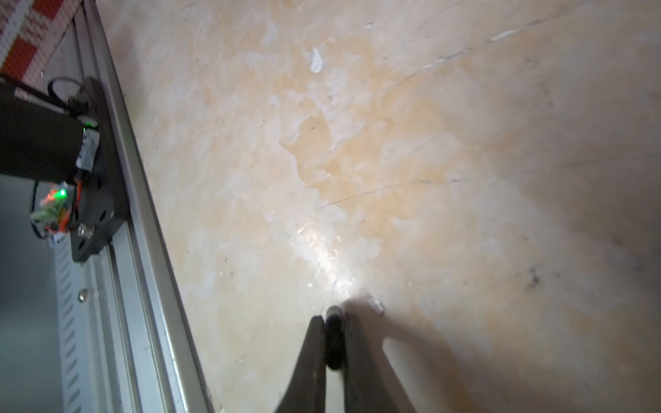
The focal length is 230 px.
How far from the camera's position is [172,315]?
15.0cm

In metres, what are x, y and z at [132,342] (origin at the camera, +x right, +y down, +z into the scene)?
(-0.137, 0.089, 0.158)

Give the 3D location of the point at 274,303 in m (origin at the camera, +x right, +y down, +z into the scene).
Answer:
(-0.029, 0.047, 0.117)

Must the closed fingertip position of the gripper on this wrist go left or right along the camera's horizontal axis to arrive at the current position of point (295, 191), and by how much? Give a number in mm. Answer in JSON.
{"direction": "left", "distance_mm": 21}

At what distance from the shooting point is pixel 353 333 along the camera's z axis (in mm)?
81

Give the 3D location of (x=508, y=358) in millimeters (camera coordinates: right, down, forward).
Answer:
(58, 48, 76)

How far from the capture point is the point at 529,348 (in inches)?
2.93

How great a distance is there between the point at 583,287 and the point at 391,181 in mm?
70

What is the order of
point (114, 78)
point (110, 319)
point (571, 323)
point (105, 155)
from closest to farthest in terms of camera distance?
1. point (571, 323)
2. point (110, 319)
3. point (105, 155)
4. point (114, 78)

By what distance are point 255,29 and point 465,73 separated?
0.144 metres

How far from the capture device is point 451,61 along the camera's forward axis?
10.2cm

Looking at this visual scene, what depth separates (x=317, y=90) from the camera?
130mm

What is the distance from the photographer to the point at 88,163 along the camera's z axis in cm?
20.9

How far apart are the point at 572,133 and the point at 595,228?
3.1cm

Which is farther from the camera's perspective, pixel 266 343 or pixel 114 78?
pixel 114 78

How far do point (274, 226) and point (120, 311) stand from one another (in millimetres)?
147

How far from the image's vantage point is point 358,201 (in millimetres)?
108

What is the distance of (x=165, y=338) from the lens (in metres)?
0.143

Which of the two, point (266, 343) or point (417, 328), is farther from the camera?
point (266, 343)

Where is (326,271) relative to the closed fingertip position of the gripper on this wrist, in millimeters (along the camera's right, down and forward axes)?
(-4, -21, 13)

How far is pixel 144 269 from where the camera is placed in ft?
0.547

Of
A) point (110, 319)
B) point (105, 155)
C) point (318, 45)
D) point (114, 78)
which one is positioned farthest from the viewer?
point (114, 78)

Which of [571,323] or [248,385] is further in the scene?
[248,385]

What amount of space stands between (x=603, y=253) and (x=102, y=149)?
328mm

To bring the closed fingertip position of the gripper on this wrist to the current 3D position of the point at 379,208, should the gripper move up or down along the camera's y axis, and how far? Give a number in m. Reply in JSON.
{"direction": "up", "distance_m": 0.048}

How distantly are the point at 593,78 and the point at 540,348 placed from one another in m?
0.087

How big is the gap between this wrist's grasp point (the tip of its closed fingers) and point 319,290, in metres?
0.019
